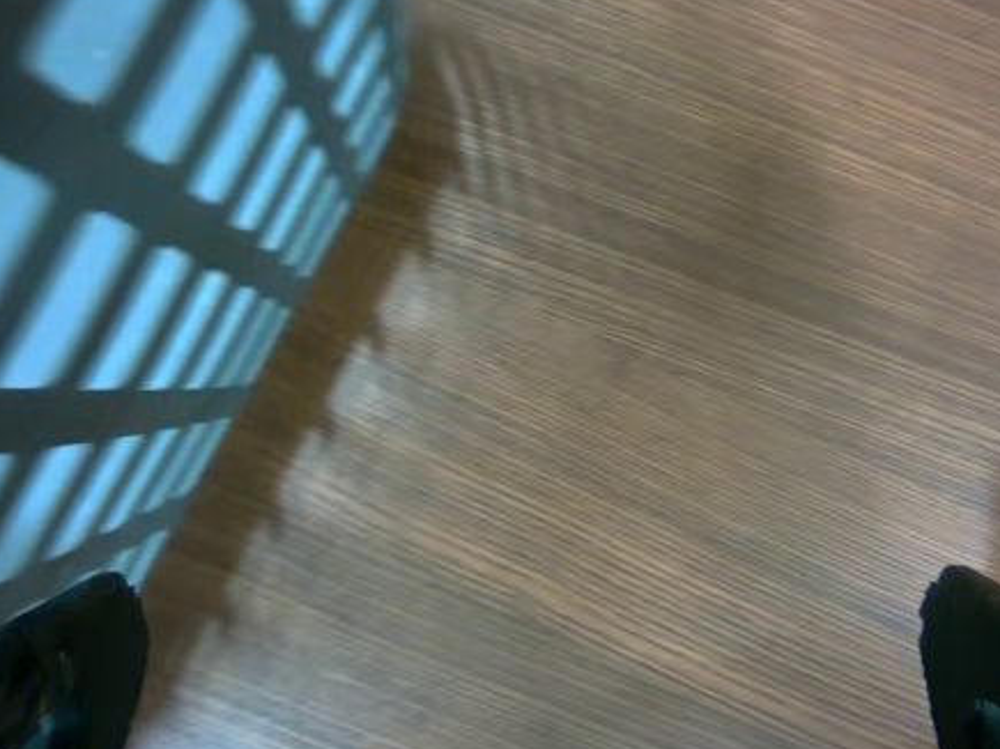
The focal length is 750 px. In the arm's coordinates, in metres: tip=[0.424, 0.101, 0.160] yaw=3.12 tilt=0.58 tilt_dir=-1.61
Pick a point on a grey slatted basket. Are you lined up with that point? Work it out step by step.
Grey slatted basket: pixel (102, 104)
Spot straight below the gripper: (524, 506)
Error right in the image ≈ -0.052 m
Error up in the image ≈ 0.062 m
Image right, in the arm's axes = (cos(yaw), sin(yaw)) = (cos(3.12), sin(3.12)) = (-1.000, 0.022)
Image up, in the arm's axes = (-sin(yaw), cos(yaw)) = (-0.022, -1.000)
Move = error right × image right + error up × image up = -0.052 × (-1.000, 0.022) + 0.062 × (-0.022, -1.000) = (0.051, -0.063) m
New position = tip + move = (0.424, 0.101) + (0.051, -0.063) = (0.475, 0.038) m
Distance to move = √(0.051² + (-0.063)²) = 0.081 m
Lined up (within 0.02 m)? 0.081 ≥ 0.02, so no
